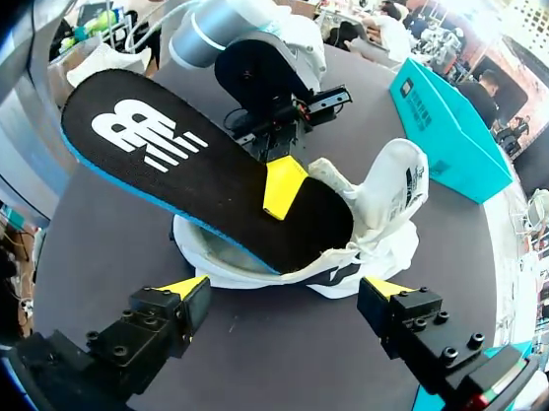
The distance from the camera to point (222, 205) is 0.107 metres.
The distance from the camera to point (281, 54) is 0.138 metres.
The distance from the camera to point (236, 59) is 0.142 metres.
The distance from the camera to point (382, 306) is 0.074 metres.
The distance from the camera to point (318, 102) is 0.159 metres.
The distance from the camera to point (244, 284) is 0.204 metres.
